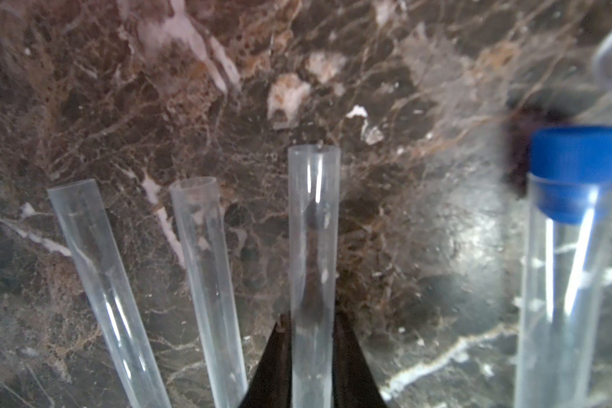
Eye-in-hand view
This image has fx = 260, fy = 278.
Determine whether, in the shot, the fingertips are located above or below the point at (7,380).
above
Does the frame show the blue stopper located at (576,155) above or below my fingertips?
above
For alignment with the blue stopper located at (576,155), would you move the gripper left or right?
right
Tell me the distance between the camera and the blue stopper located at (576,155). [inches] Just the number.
2.2
